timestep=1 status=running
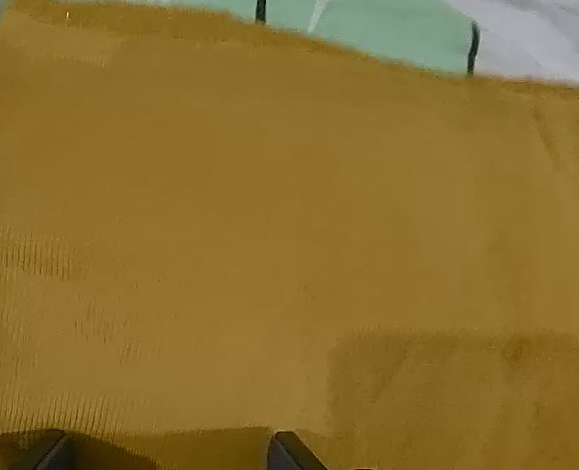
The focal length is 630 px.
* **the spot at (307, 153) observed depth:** 21.2 cm
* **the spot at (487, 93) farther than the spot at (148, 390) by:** 12.3 cm
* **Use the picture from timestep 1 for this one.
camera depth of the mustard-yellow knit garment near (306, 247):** 18.9 cm
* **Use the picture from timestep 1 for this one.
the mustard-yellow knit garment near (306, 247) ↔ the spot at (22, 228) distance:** 8.3 cm
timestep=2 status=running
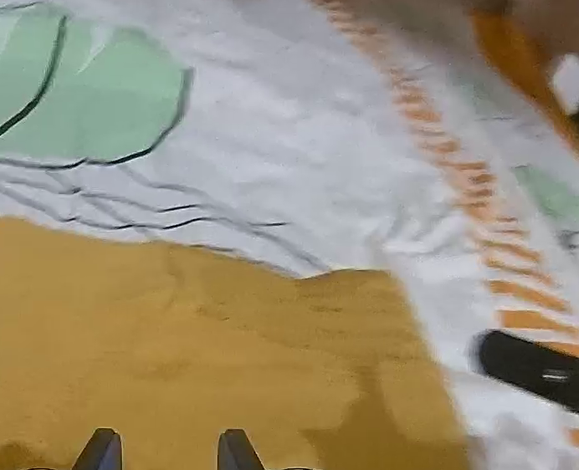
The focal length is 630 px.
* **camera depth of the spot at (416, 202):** 52.1 cm
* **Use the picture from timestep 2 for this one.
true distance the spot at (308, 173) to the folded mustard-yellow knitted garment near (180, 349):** 26.2 cm
